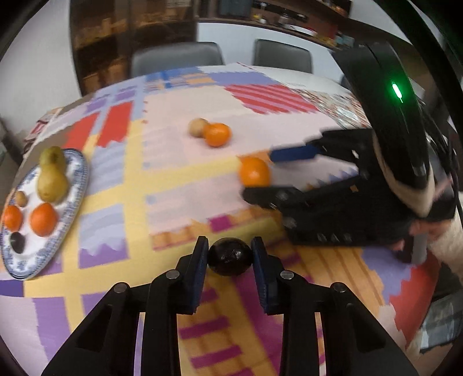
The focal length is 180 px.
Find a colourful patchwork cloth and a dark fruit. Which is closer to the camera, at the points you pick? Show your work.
Colourful patchwork cloth: pixel (159, 189), depth ~ 17.7 cm
Dark fruit: pixel (229, 256), depth ~ 10.6 cm
Compare the depths: 10.6 < 17.7
Closer: dark fruit
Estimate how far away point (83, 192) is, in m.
0.15
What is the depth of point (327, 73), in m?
1.23
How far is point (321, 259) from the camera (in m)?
0.14
